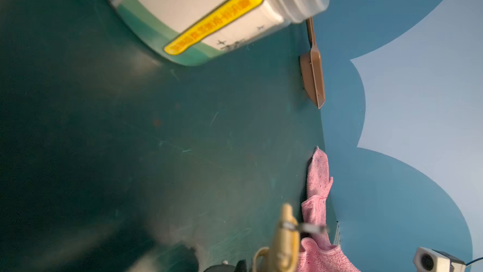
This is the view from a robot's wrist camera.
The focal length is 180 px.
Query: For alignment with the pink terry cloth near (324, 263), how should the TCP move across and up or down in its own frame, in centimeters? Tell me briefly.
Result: Move 9.8 cm right and 16.2 cm down.
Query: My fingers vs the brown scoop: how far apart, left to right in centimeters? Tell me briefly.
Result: That's 9.3 cm right.
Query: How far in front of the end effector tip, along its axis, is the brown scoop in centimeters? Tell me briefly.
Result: I'd say 29.2 cm.
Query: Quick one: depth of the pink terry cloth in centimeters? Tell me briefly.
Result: I'd estimate 26.9 cm.
